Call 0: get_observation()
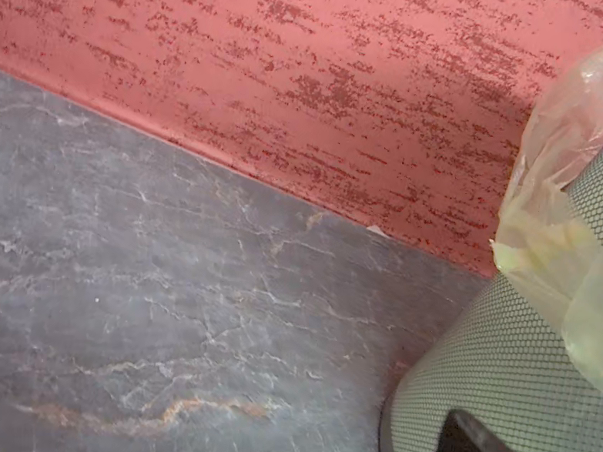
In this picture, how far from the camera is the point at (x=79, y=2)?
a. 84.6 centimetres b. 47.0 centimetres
b
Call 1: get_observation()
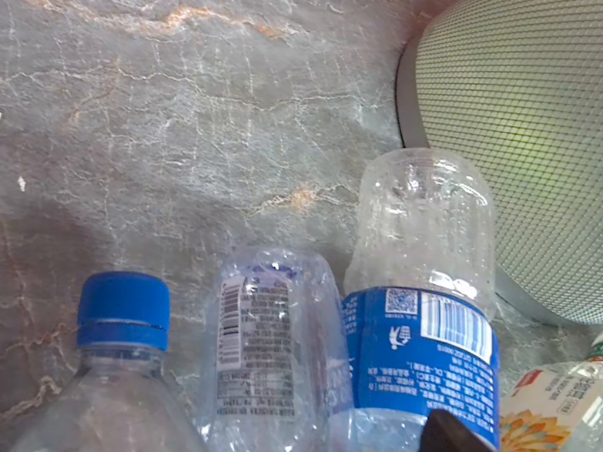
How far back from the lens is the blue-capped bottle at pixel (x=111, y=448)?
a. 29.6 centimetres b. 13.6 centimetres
b
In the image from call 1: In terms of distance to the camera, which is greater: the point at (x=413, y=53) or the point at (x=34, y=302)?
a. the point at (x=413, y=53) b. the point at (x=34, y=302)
a
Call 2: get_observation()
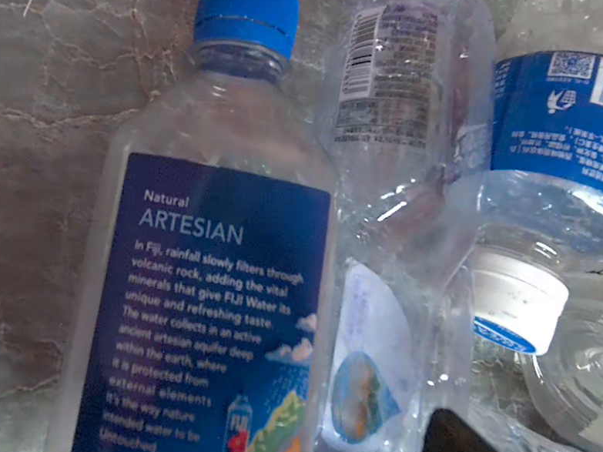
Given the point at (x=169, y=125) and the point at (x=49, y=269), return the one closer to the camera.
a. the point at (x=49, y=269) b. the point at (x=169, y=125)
b
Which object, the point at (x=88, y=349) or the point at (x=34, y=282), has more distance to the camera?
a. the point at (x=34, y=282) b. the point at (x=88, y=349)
a
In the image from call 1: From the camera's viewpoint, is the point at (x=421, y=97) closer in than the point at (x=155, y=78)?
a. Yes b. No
b
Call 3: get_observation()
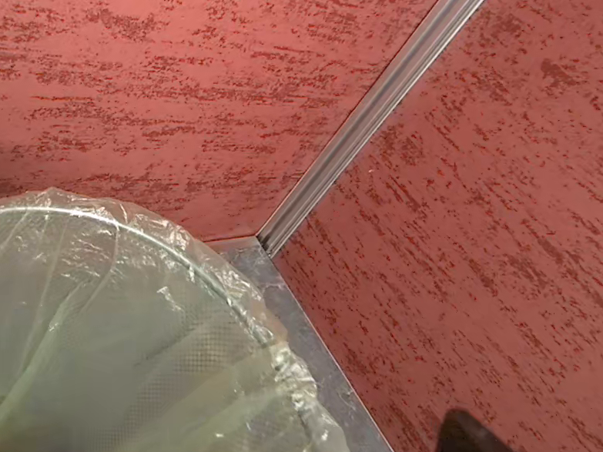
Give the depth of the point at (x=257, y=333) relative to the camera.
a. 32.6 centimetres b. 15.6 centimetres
a
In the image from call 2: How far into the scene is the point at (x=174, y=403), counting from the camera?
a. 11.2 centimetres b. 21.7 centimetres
a
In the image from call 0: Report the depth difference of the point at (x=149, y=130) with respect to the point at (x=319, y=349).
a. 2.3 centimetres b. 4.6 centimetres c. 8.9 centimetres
c
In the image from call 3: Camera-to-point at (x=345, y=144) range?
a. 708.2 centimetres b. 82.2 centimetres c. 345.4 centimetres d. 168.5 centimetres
b
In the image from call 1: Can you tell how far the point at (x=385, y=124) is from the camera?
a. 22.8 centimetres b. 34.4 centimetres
b
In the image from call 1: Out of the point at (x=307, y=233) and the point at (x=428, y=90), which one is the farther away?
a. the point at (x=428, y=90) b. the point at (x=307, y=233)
a
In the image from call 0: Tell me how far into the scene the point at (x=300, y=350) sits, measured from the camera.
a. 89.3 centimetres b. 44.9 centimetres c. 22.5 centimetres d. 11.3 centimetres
b
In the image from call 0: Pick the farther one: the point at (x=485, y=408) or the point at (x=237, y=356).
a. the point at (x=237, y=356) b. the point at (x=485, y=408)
a
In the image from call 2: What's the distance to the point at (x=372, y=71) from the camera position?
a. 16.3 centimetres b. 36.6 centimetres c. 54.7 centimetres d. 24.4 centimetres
a
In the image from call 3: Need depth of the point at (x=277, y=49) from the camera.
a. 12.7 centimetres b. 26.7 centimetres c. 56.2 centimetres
c
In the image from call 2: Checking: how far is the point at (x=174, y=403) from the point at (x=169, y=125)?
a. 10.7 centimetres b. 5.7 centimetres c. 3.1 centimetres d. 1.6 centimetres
b
